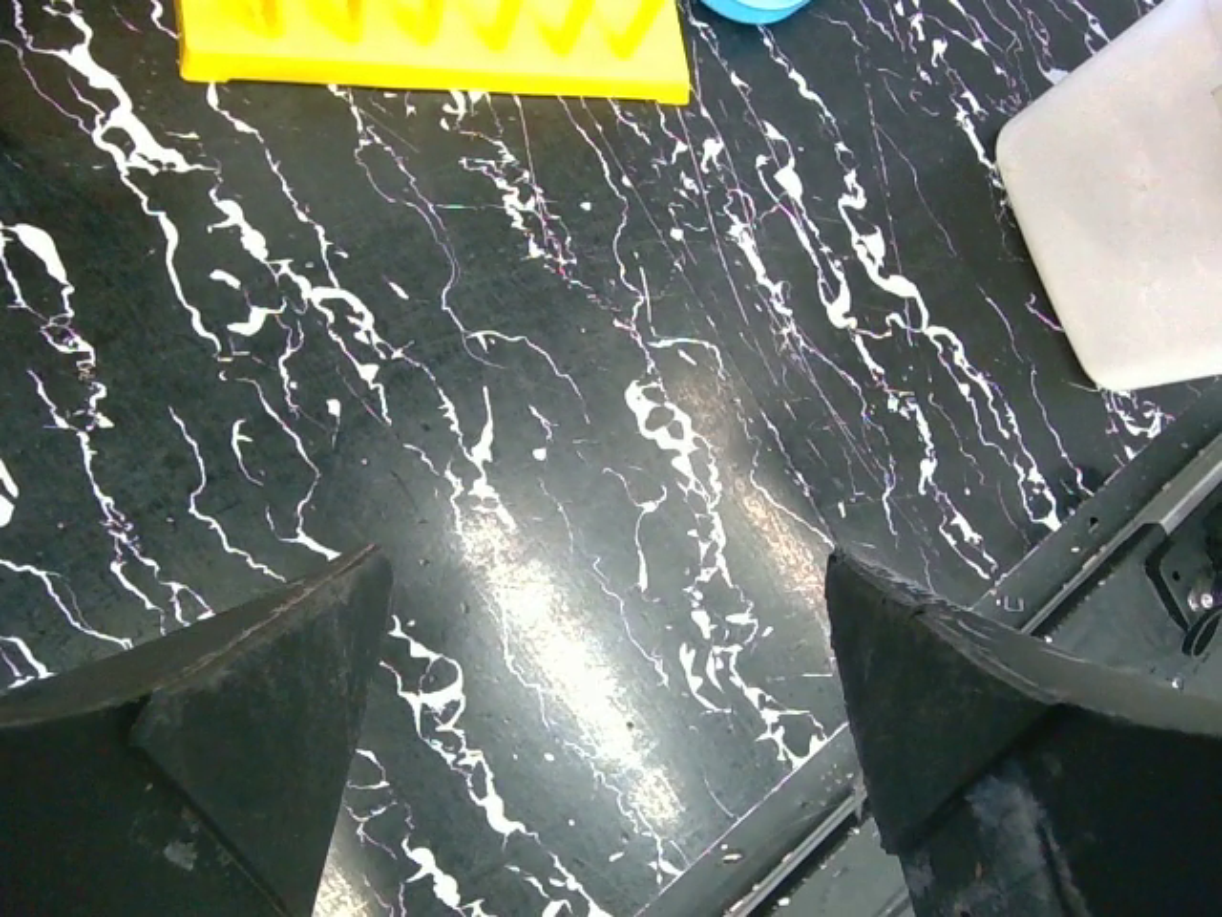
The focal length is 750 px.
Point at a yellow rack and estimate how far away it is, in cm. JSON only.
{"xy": [617, 48], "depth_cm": 36.5}
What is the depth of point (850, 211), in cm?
42.0
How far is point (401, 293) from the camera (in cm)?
32.9
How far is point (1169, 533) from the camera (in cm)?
46.5
